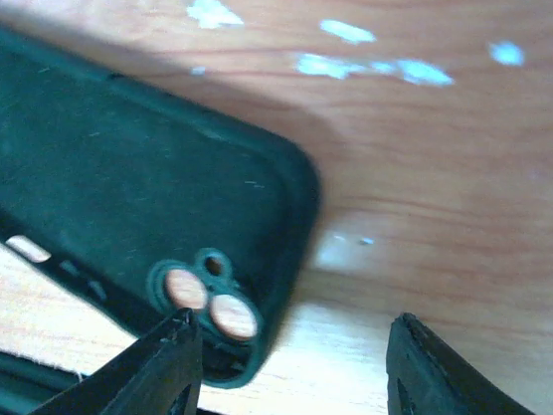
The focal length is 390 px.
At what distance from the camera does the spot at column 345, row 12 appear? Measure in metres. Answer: Maybe 0.081 meters.
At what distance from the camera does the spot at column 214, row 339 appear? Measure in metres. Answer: Maybe 0.127 meters.
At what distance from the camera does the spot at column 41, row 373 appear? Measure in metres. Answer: Maybe 0.190 meters.
